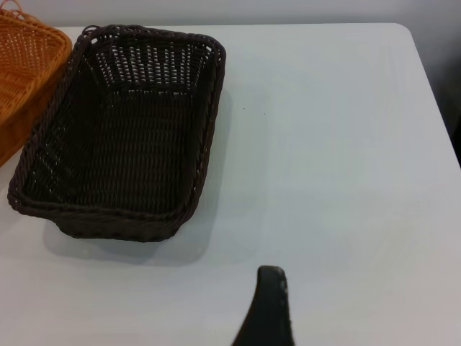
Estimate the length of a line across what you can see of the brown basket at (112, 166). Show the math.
Physical size ≈ 20.8 cm
Edge pixels: (41, 118), (209, 148)
Size in pixels = √((209 - 41)² + (148 - 118)²) = 171 px
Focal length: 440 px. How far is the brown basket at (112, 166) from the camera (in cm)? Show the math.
Distance from the camera = focal length · physical size / size in pixels = 440 · 20.8 / 171 = 53.5 cm
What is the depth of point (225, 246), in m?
0.518
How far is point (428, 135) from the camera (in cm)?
60.6
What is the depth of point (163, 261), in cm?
51.0
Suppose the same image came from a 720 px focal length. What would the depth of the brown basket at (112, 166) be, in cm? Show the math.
Distance from the camera = focal length · physical size / size in pixels = 720 · 20.8 / 171 = 87.6 cm
